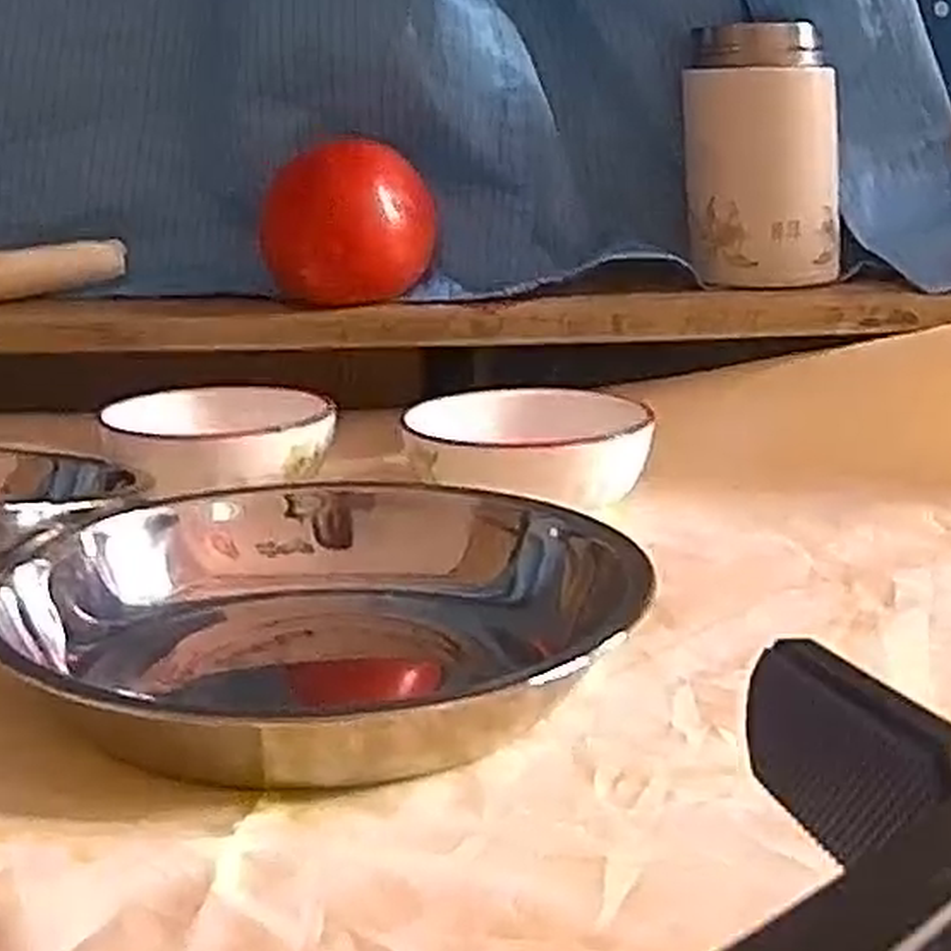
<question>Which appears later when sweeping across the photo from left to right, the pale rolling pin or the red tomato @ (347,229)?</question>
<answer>the red tomato</answer>
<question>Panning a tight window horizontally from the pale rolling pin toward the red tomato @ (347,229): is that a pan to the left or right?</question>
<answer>right</answer>
